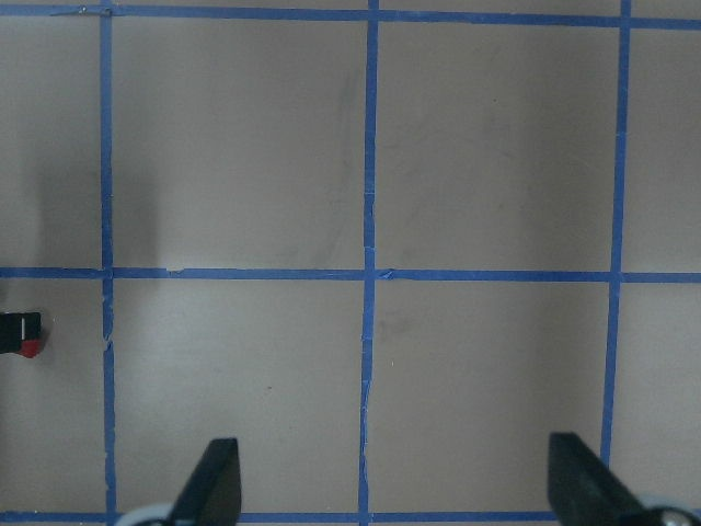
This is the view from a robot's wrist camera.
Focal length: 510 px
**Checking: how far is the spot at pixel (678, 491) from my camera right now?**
Around 0.502 metres.

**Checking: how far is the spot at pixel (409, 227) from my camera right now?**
Around 0.476 metres.

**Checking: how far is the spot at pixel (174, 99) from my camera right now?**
Around 0.461 metres.

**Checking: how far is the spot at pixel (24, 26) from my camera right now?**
Around 0.452 metres.

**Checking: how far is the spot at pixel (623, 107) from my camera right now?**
Around 0.473 metres.

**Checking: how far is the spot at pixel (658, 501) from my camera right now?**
Around 0.502 metres.

